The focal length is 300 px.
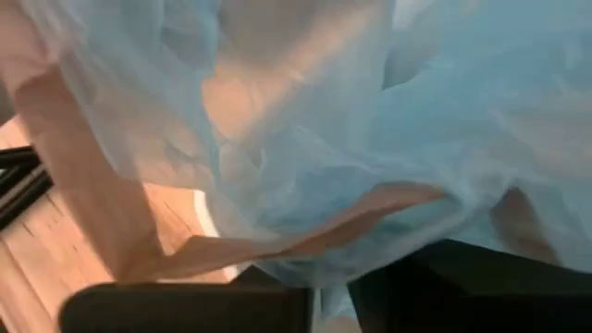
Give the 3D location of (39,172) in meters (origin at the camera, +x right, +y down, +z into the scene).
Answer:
(-0.419, 0.007, 0.480)

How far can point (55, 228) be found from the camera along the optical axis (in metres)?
0.46

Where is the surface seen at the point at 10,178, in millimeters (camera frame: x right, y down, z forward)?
(-465, 16, 480)

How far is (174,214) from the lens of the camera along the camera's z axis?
43.7 cm

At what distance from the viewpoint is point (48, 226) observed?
46.0 centimetres

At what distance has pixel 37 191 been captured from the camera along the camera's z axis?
18.79 inches

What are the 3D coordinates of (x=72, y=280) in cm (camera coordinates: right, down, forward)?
(-32.1, 16.1, 42.3)

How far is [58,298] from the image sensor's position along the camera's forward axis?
1.364 feet

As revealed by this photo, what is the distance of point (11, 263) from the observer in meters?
0.45

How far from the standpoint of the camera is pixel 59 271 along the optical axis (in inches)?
16.93

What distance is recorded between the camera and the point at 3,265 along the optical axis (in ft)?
1.46

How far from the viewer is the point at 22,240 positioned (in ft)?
1.50
